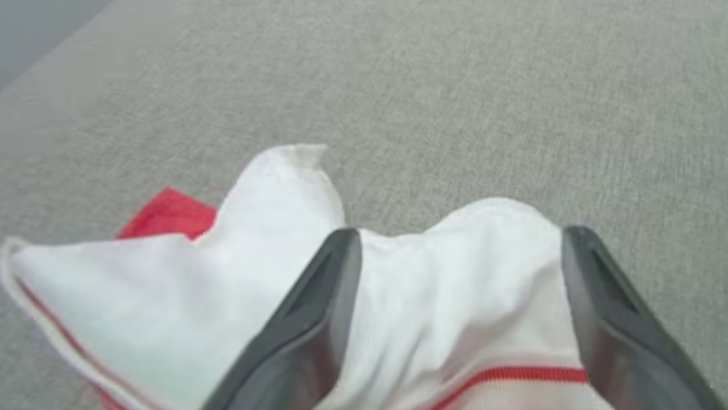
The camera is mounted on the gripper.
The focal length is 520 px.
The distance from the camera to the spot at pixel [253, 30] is 0.294 metres.
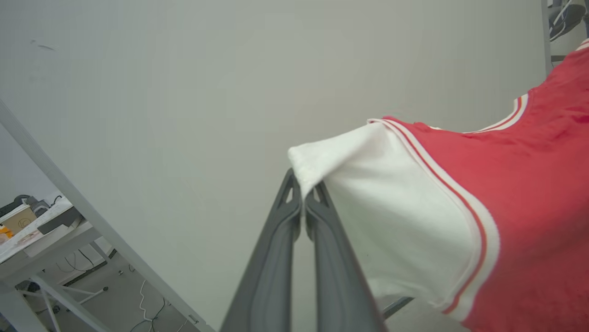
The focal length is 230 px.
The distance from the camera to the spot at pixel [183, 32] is 0.340 metres.
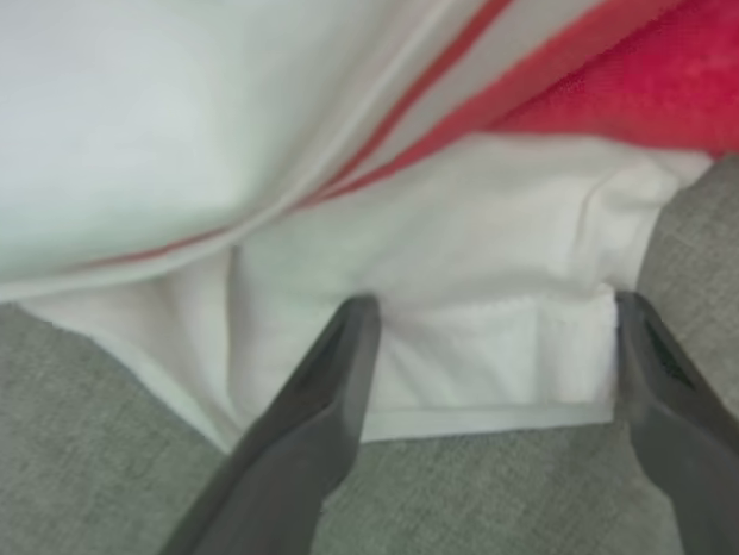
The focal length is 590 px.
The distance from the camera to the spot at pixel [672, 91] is 0.074 metres.
